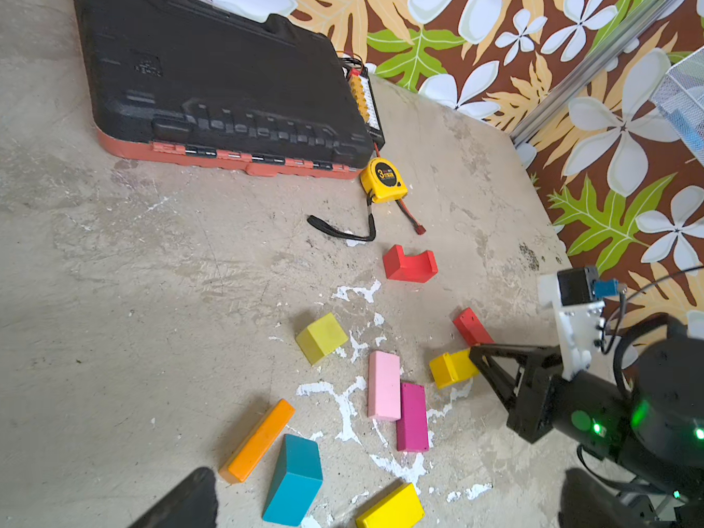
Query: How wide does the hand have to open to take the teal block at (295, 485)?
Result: 35 mm
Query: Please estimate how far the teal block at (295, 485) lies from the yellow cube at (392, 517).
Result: 94 mm
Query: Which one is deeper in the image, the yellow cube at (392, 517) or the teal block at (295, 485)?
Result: the yellow cube
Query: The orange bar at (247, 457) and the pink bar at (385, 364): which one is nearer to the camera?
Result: the orange bar
